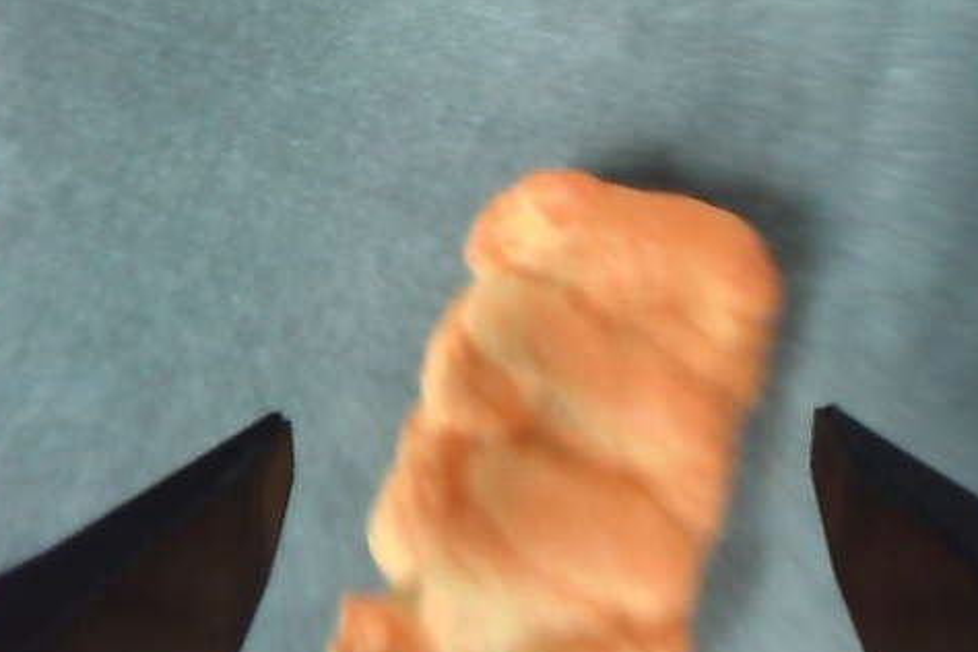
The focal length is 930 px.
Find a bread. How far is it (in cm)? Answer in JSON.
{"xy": [566, 438], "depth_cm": 15.0}
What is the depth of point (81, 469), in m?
0.202
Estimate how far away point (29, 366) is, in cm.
20.9
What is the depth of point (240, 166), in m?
0.209
